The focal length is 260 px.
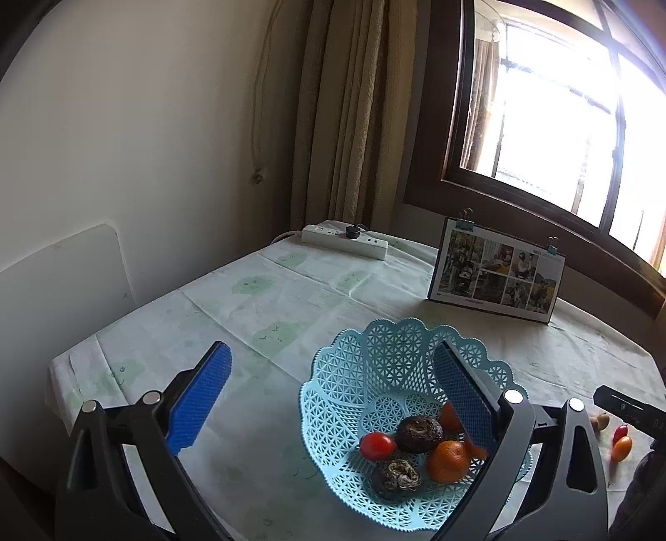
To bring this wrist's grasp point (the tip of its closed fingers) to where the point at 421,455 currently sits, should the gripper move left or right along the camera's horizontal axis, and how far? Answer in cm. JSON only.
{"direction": "right", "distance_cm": 8.1}

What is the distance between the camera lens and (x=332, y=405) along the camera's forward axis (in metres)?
0.20

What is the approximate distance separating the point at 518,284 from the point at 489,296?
6.7cm

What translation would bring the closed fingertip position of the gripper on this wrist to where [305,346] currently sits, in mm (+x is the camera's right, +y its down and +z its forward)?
(-29, 51, 160)

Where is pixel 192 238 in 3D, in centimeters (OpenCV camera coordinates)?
(-38.3, -9.7, 63.4)

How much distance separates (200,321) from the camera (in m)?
0.30

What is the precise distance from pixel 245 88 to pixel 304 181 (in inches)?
14.85

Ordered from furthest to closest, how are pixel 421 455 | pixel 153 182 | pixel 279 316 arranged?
pixel 153 182, pixel 279 316, pixel 421 455

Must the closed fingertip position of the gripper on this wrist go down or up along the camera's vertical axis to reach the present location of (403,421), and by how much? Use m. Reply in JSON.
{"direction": "down", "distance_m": 0.096}

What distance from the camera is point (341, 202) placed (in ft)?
2.65

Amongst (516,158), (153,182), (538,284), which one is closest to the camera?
(538,284)

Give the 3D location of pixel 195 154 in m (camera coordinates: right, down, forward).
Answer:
(-0.349, -0.307, 0.546)

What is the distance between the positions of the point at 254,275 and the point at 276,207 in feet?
1.72

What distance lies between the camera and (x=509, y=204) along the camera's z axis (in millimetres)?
669

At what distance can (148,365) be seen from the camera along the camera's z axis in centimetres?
21.9

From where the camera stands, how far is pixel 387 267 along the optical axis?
503mm

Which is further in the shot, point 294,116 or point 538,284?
point 294,116

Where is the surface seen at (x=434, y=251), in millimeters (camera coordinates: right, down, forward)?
(250, -53, 579)

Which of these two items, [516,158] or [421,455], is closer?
[421,455]

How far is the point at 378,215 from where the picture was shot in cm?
82.5

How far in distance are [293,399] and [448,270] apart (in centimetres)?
32.0

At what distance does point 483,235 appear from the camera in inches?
15.03

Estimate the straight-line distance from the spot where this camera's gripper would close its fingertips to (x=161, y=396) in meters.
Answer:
0.09

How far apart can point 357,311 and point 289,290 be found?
0.11 metres

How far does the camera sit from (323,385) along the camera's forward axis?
0.680ft

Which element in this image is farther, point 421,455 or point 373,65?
point 373,65

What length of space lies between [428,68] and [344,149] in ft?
1.45
